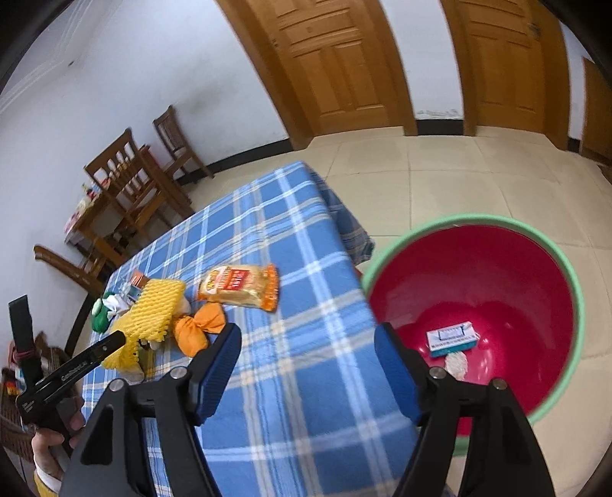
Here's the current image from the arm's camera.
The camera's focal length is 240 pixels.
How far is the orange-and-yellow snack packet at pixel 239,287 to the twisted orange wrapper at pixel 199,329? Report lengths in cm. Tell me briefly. That's roughly 6.2cm.
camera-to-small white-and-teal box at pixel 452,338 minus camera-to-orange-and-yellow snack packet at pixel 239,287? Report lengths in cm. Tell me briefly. The small white-and-teal box at pixel 452,338 is 11.8cm farther back.
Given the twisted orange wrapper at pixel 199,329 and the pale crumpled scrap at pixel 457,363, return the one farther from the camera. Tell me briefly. The pale crumpled scrap is further.
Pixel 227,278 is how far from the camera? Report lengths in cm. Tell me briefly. It's roughly 23.2cm from the lens.
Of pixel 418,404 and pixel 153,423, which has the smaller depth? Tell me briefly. Pixel 418,404 is closest.
